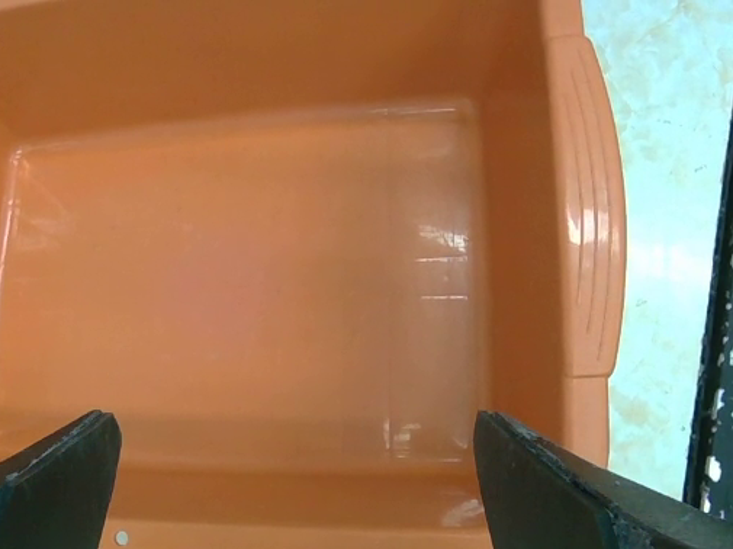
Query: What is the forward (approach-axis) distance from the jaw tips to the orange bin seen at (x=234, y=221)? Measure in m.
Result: 0.228 meters.
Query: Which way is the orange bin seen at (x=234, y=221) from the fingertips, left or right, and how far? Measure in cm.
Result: Close to 3.7 centimeters to the left.
